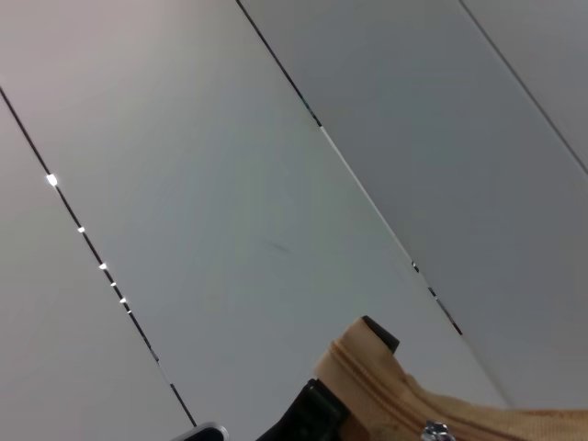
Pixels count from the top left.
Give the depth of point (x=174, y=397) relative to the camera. 803 mm
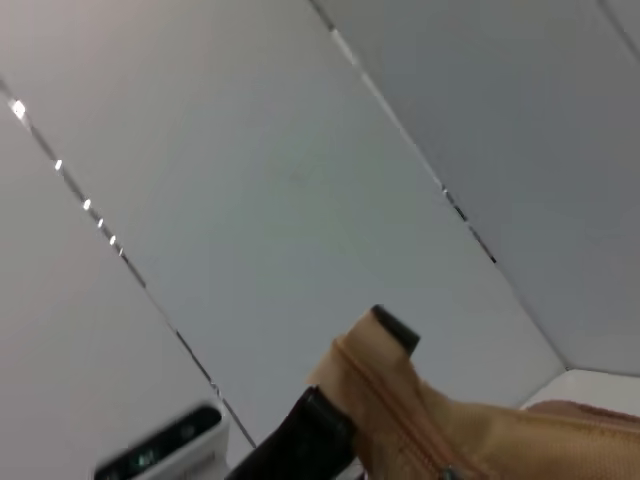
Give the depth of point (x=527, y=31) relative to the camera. 597 mm
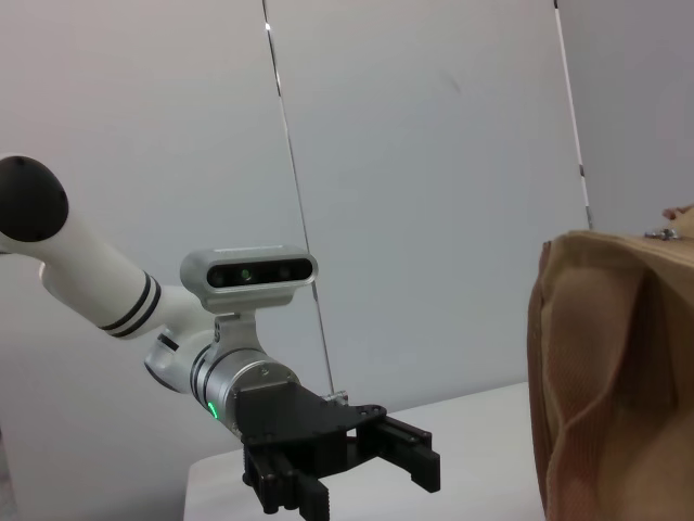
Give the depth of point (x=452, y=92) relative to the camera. 925 mm
